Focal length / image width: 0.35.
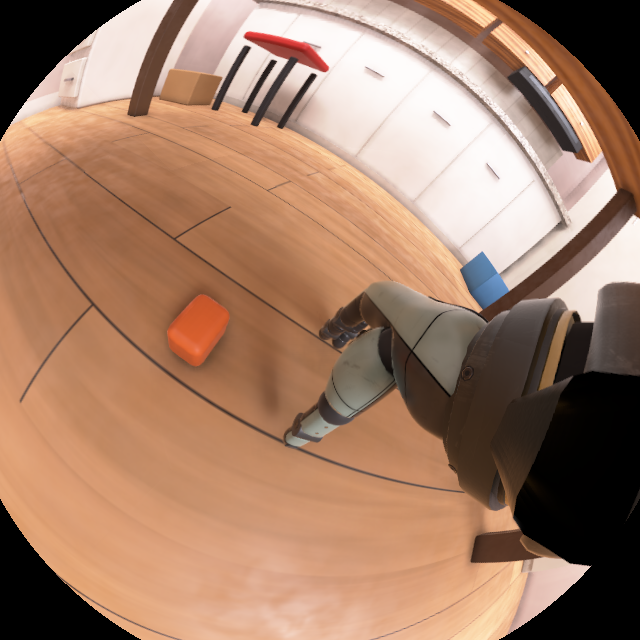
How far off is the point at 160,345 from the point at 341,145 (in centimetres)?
134.0

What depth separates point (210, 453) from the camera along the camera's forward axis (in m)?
0.131

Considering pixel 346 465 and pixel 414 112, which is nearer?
pixel 346 465

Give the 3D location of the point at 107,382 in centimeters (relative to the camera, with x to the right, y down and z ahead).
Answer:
(-16.3, 4.8, 10.9)

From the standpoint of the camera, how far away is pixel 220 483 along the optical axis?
4.77 inches

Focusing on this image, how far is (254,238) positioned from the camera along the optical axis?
0.280 m

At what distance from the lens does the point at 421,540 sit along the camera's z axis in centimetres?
15.7

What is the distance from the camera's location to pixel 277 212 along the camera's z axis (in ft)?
1.134

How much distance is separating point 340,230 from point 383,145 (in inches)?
38.23

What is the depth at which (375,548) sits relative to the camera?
0.443 feet

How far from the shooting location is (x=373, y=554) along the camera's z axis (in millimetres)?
130

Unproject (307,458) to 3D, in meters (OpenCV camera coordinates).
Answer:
(-0.011, 0.122, 0.168)

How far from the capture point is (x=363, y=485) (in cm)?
17.6

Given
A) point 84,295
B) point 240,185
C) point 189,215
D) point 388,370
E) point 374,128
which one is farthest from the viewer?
point 374,128

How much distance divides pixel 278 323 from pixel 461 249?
1427 mm

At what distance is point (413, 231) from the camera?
84.1cm

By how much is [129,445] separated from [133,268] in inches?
6.48

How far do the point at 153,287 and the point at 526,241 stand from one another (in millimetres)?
1776

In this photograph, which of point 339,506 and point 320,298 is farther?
point 320,298

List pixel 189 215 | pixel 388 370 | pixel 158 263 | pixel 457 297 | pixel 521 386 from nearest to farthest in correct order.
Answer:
pixel 521 386 → pixel 388 370 → pixel 158 263 → pixel 189 215 → pixel 457 297

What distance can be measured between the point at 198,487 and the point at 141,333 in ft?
0.431

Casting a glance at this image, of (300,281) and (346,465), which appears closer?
(346,465)

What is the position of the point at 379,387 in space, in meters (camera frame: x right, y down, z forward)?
(0.025, 0.028, 0.088)
